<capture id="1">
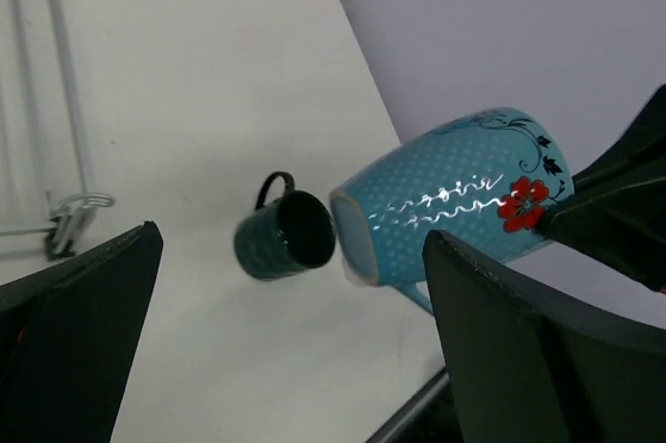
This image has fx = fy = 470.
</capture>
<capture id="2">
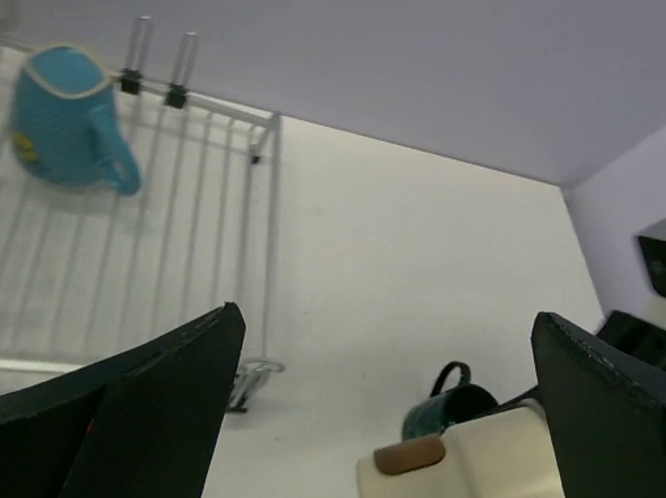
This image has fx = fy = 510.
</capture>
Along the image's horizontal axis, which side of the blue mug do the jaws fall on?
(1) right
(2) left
(1)
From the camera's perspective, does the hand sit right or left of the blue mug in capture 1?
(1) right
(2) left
(2)
